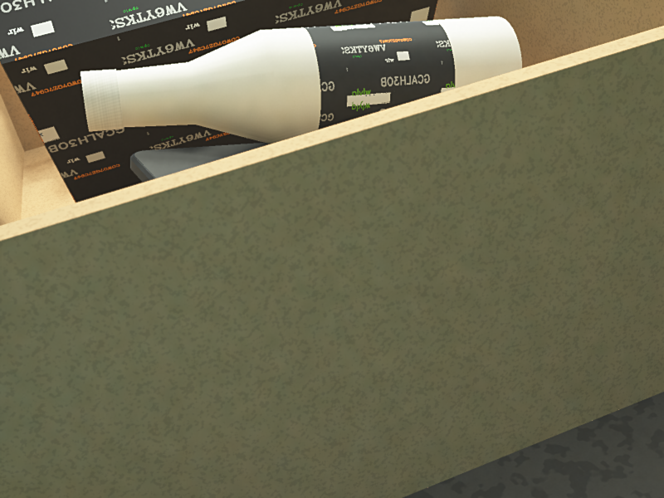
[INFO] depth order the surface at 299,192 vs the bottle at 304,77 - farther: bottle at 304,77
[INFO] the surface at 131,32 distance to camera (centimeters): 44.6
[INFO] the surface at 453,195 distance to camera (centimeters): 27.5
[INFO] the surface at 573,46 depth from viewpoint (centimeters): 47.4
